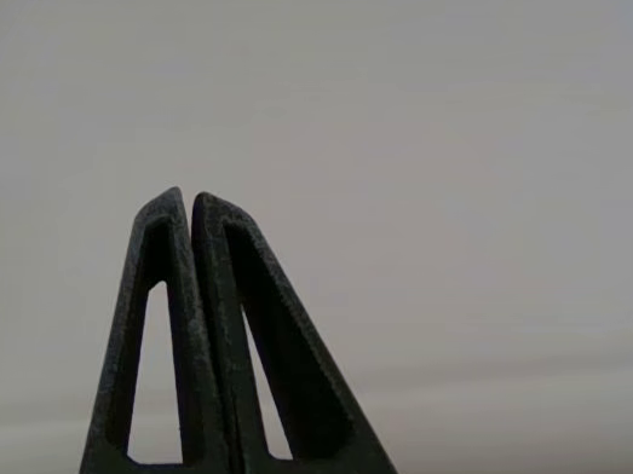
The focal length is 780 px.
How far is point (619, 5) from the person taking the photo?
1.305 ft

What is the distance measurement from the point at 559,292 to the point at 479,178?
54 millimetres

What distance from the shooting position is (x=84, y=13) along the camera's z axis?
338mm

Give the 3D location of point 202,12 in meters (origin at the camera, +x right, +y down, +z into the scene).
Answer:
(-0.052, -0.102, 0.351)

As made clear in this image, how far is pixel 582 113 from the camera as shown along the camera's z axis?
0.351 m

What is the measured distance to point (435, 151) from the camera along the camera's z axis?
1.063ft

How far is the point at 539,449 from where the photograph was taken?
256 mm

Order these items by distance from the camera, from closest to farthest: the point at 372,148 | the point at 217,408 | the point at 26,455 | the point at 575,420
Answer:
the point at 217,408, the point at 26,455, the point at 575,420, the point at 372,148

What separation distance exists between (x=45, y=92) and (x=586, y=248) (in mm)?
215

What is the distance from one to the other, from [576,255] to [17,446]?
8.11 inches

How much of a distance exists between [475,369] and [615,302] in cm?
6.0

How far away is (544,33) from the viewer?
0.378 m

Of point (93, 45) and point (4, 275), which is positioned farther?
point (93, 45)

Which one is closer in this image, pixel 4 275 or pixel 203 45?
pixel 4 275

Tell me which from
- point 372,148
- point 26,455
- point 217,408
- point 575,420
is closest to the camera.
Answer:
point 217,408

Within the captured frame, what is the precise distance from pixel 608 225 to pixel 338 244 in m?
0.102

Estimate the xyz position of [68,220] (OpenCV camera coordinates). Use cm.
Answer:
(-9.0, -0.6, 27.2)

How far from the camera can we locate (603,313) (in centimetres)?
29.1

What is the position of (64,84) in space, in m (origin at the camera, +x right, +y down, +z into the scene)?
(-0.104, -0.064, 0.311)

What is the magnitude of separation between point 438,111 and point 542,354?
11.2 centimetres

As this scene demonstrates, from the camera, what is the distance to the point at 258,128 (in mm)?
315

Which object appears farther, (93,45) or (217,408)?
(93,45)

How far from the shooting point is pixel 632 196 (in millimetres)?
327
